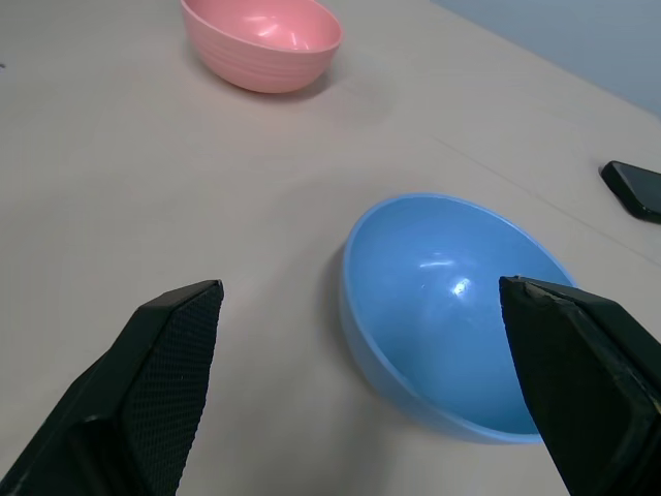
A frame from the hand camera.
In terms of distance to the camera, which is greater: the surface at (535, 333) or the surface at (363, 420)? the surface at (363, 420)
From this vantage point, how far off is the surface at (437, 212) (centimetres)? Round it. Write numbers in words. twenty-four centimetres
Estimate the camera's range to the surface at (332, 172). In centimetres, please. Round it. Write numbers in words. thirty centimetres
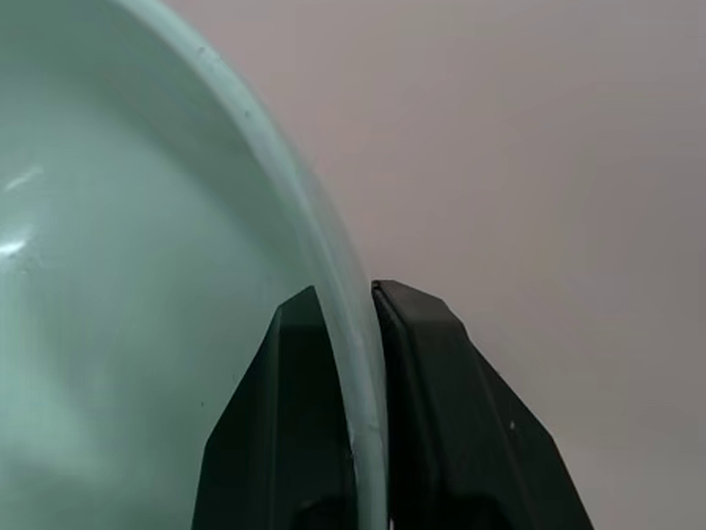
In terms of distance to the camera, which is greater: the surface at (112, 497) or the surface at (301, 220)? the surface at (112, 497)
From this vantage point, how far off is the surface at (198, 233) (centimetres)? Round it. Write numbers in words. eleven centimetres
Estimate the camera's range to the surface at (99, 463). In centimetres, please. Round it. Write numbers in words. thirteen centimetres
